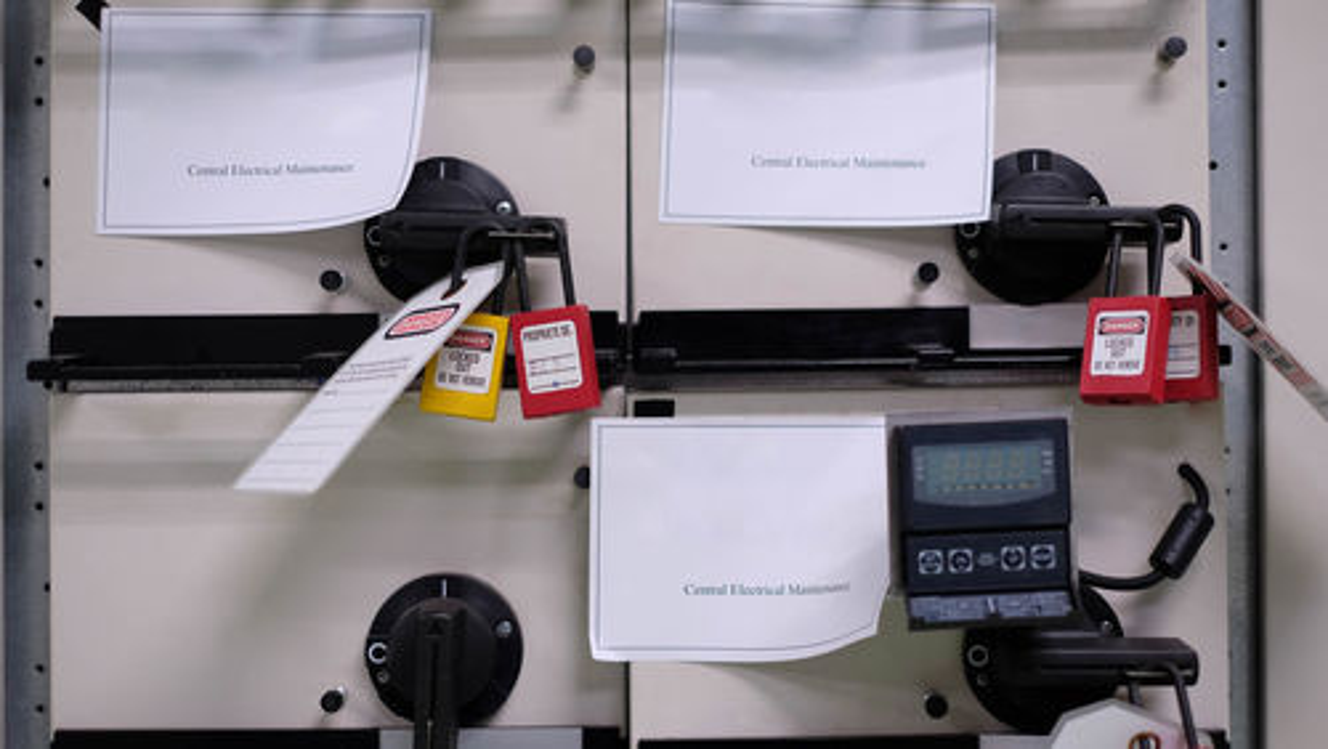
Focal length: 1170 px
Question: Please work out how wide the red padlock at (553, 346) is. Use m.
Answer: approximately 0.036 meters

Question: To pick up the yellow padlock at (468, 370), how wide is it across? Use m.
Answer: approximately 0.033 meters

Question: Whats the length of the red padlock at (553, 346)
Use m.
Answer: approximately 0.085 meters

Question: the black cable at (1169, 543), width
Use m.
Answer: approximately 0.016 meters

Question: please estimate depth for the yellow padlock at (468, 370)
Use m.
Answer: approximately 0.525 meters

